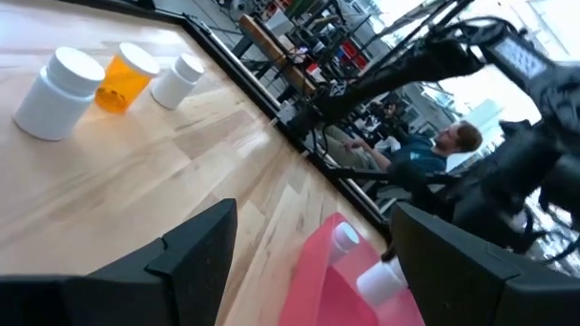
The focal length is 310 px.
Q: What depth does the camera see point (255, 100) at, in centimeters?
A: 74.7 cm
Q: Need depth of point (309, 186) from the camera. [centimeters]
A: 64.8 cm
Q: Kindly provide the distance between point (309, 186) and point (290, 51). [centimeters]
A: 143.9 cm
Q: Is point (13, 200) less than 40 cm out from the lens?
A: Yes
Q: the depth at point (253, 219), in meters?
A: 0.406 m
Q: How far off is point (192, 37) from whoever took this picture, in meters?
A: 0.719 m
